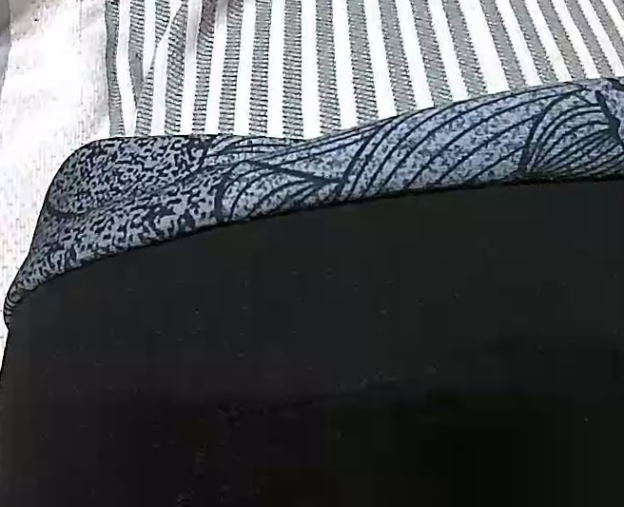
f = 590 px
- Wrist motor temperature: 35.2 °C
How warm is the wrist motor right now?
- 35.2 °C
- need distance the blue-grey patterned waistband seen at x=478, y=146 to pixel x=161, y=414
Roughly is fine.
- 3 inches.
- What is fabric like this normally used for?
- Making clothes or household textiles
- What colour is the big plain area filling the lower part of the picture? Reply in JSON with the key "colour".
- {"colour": "black"}
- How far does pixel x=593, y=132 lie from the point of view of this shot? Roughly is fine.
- 4 inches.
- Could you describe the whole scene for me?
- A large piece of dark fabric fills the lower part of the view, edged with a blue-grey band covered in dark speckles and curving lines. Behind it lies a grey and white striped cloth, with a pale off-white textured surface at the left.
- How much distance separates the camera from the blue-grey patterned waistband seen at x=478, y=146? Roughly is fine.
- 4 inches.
